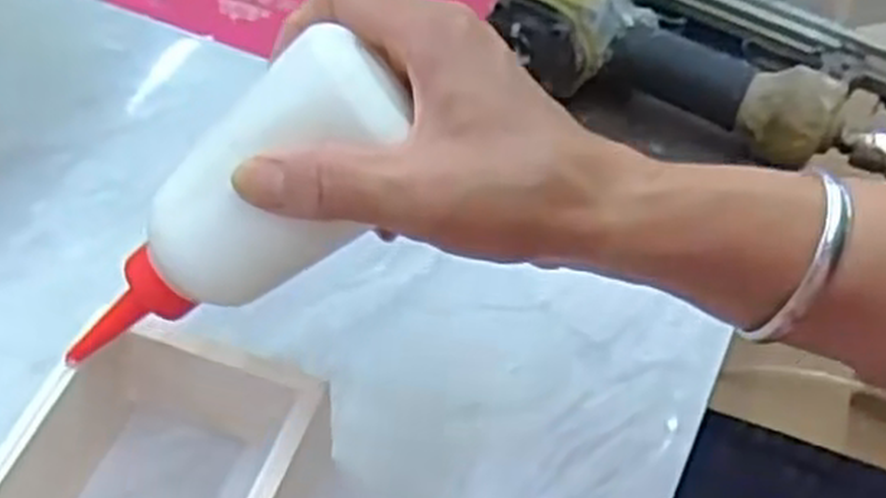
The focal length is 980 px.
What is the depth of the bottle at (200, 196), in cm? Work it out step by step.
Edges: (363, 44), (69, 366)
Real size: about 15.1 cm
Apparent size = sqrt((363 - 69)^2 + (366 - 44)^2) = 436 px
Distance from the camera = focal length * real size / apparent size = 980 * 15.1 / 436 = 33.9 cm
